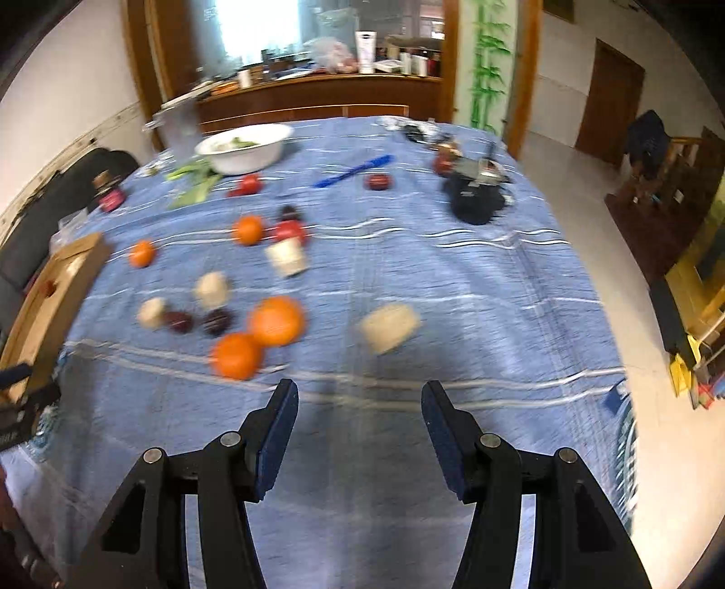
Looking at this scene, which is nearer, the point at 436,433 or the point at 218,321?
the point at 436,433

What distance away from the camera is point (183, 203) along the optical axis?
1.081 ft

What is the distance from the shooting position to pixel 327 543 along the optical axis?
11.4 cm

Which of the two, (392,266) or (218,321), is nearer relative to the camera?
(218,321)

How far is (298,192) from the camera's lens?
29.8cm

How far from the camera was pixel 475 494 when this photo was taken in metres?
0.060

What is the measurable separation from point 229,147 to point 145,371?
38.3 cm

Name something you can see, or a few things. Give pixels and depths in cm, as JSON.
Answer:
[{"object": "pale fruit", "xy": [389, 327], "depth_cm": 17.1}, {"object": "blue pen", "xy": [353, 170], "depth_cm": 33.5}]

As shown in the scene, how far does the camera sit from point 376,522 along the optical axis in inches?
4.77

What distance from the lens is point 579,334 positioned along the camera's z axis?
0.547 ft

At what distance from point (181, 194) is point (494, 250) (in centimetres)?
44.9

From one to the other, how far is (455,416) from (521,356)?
0.394ft

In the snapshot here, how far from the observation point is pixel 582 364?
15.2cm

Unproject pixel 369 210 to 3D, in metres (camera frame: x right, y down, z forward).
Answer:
(0.012, -0.107, 0.279)

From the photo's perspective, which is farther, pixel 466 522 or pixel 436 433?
pixel 466 522

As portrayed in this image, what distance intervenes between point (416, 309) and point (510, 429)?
0.109 metres

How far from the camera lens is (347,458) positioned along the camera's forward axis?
0.145 m

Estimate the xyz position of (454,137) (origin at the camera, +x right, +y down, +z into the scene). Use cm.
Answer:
(17.9, -32.3, 41.9)
